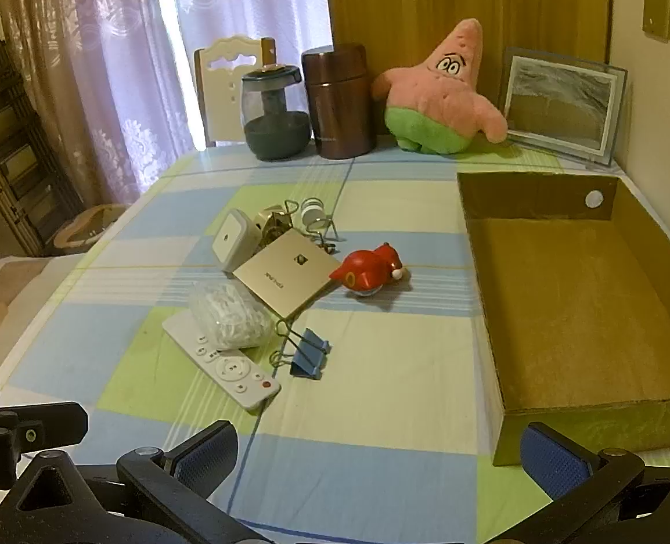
Camera-to-spot at 289,256 range? Use a full sentence. Answer: From the lens, the spot at 289,256 is about 46.8 centimetres away.
Camera-to-spot at 470,277 range? Use a full sentence. Answer: From the lens, the spot at 470,277 is about 43.3 centimetres away.
Camera-to-spot at 521,418 range? Use a full sentence. Answer: From the lens, the spot at 521,418 is about 22.8 centimetres away.
Camera-to-spot at 402,65 range? Use a full sentence. Answer: From the lens, the spot at 402,65 is about 71.6 centimetres away.
Camera-to-spot at 391,513 range? Use a full sentence. Answer: From the lens, the spot at 391,513 is about 25.1 centimetres away.
Camera-to-spot at 425,0 range? Use a full sentence. Answer: From the lens, the spot at 425,0 is about 63.5 centimetres away.
I want to know how far the spot at 29,311 is from the camera. Use a full sentence. Answer: The distance from the camera to the spot at 29,311 is 99.8 centimetres.
I'm wondering how far the spot at 521,418 is from the spot at 470,277. Use a full sentence. Answer: As the crow flies, the spot at 470,277 to the spot at 521,418 is 22.3 centimetres.
